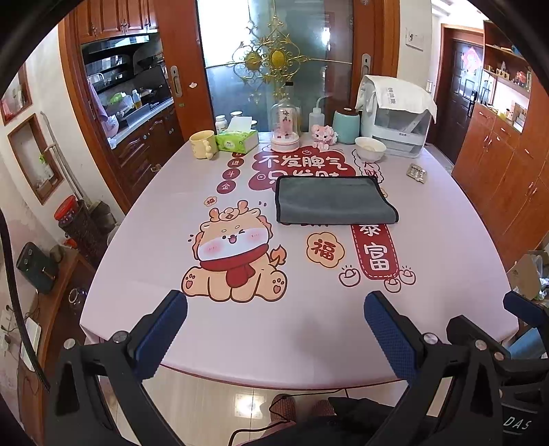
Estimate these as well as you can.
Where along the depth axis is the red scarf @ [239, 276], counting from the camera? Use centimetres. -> 40 cm
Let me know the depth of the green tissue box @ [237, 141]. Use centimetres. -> 68 cm
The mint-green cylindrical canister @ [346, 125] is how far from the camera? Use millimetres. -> 685 mm
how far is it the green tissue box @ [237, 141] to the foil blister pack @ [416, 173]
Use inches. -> 26 in
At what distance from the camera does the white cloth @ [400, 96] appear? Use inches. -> 20 in
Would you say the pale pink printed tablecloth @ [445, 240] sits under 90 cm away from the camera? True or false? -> true
